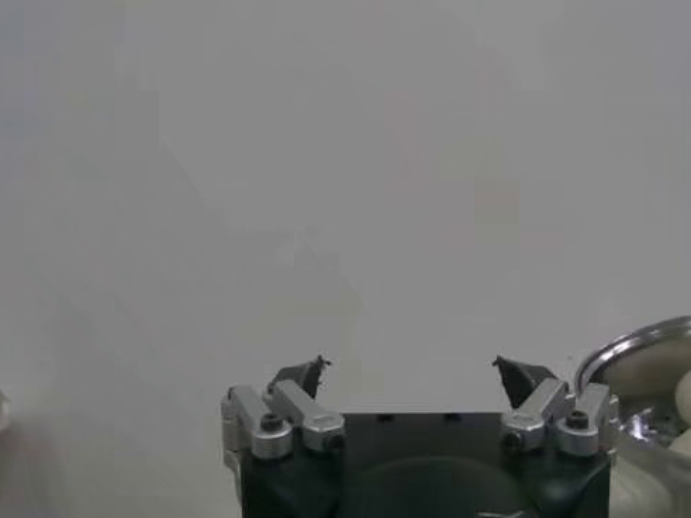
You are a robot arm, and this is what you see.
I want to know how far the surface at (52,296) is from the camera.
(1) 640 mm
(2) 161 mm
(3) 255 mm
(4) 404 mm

(1)

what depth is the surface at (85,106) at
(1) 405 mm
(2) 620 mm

(2)

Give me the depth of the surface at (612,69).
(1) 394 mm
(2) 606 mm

(2)

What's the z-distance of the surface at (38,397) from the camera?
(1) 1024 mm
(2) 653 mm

(2)

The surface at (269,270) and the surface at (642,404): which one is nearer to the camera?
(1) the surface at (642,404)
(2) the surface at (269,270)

(1)

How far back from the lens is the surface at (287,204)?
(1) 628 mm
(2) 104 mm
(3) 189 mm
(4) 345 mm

(1)

